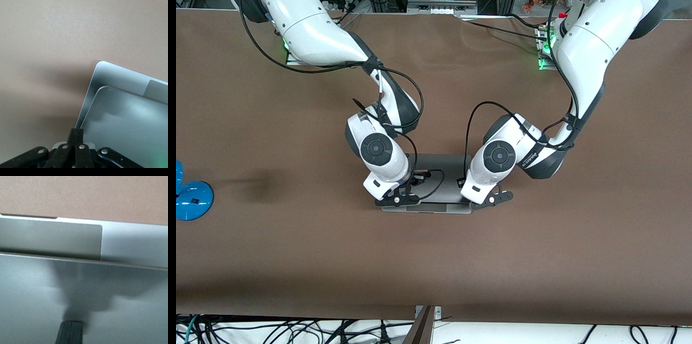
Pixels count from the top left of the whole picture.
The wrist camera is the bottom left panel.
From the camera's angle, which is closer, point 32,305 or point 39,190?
point 32,305

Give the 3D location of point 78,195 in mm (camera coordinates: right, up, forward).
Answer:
(-5, 59, 212)

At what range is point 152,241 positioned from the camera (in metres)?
0.21

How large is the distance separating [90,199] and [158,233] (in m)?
0.07

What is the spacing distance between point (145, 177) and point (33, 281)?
133 millimetres

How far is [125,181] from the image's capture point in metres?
0.20

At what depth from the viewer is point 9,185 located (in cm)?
21.7

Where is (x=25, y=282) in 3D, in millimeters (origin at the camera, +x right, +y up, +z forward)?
(-39, -15, 158)

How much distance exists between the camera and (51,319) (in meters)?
0.17

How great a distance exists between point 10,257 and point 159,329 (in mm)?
110

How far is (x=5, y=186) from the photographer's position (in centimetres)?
21.7

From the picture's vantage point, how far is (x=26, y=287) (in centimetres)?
15.9

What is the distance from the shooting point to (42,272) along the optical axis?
0.506 feet

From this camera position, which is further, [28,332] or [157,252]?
[157,252]

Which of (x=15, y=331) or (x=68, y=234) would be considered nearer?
(x=15, y=331)

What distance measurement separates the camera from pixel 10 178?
0.707ft

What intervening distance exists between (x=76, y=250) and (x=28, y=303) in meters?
0.07
